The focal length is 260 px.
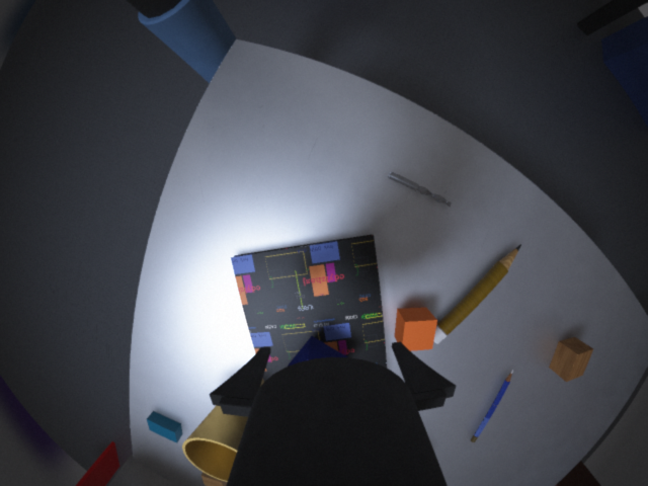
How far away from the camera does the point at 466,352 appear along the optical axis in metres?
0.247

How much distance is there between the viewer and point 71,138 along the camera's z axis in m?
0.936

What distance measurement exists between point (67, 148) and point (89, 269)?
74.5 cm

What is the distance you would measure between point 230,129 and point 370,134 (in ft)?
0.425

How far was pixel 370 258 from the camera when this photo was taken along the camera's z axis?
225mm

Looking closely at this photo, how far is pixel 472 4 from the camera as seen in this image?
779mm

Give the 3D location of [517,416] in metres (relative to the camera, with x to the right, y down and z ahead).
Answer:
(0.300, 0.269, 0.264)

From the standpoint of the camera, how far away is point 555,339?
0.244 metres

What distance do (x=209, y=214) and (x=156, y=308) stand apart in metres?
0.131

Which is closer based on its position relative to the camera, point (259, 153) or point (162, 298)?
point (259, 153)

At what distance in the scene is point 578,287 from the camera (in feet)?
0.761

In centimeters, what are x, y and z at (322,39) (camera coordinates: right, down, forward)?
(-0.6, -83.5, 85.7)

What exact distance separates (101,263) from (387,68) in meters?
1.643

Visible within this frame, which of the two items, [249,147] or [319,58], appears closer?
[249,147]

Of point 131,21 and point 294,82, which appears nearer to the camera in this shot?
point 294,82

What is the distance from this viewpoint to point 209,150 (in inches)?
8.82

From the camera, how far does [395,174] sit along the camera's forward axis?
217 millimetres
